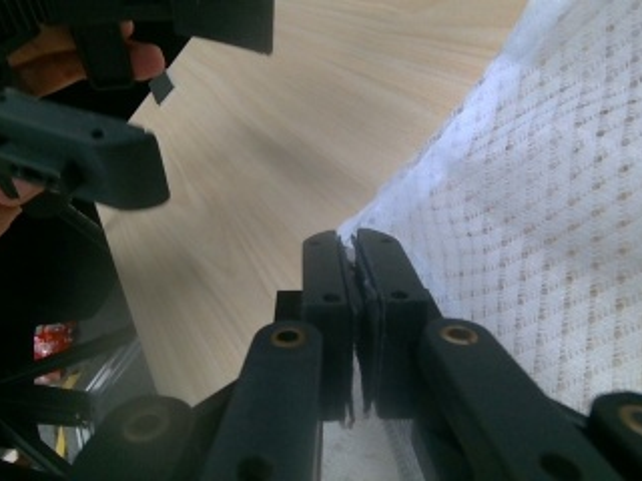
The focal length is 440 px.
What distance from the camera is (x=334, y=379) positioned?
77 millimetres

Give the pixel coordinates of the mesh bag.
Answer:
(586, 201)

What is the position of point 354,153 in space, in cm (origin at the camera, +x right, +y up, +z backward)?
(1.5, 4.1, -20.7)

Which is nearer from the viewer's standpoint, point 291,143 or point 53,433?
point 291,143

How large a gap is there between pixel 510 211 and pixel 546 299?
3.2cm

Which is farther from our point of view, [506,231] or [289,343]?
[506,231]

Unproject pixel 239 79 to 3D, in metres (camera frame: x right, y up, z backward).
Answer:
(-0.057, 0.113, -0.301)

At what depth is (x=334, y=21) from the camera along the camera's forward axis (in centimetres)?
26.2

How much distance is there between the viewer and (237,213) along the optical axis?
0.799ft

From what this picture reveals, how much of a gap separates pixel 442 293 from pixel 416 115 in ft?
0.278

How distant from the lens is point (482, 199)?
0.157 meters

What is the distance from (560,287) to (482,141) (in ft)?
0.197

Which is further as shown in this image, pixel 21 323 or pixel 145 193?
pixel 21 323

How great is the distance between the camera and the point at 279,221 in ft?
0.721

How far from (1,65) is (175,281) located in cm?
14.1

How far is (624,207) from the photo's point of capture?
12.5 cm

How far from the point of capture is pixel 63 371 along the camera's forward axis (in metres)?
1.503

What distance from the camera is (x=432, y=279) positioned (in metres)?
0.158
